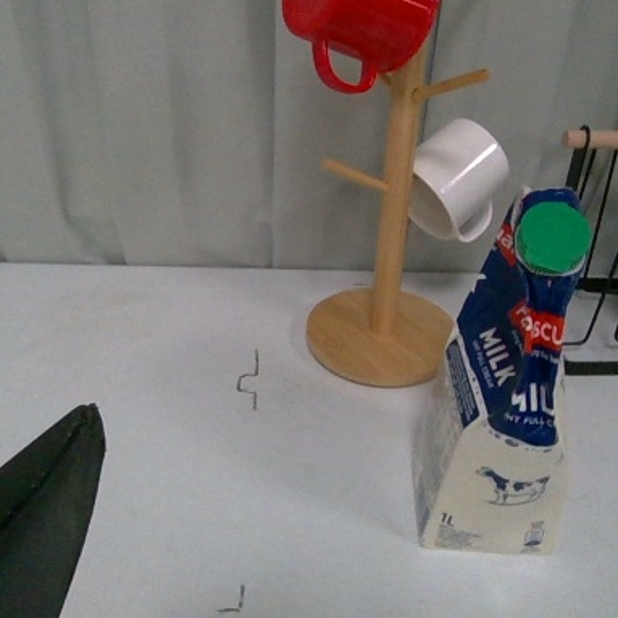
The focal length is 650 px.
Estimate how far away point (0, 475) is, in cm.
8.1
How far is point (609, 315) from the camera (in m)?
0.57
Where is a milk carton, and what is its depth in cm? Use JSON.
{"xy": [491, 468], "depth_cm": 31.6}
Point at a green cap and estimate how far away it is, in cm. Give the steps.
Position in the image: (551, 241)
Endpoints: (517, 228), (587, 246)
Size in pixels = √((587 - 517)² + (246 - 228)²) = 72 px
Real size ≈ 3.0 cm
Distance from the camera = focal length × real size / size in pixels = 650 × 3.0 / 72 = 27.1 cm
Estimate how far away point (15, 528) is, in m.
0.07
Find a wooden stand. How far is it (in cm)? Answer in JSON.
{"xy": [379, 334], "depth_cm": 52.6}
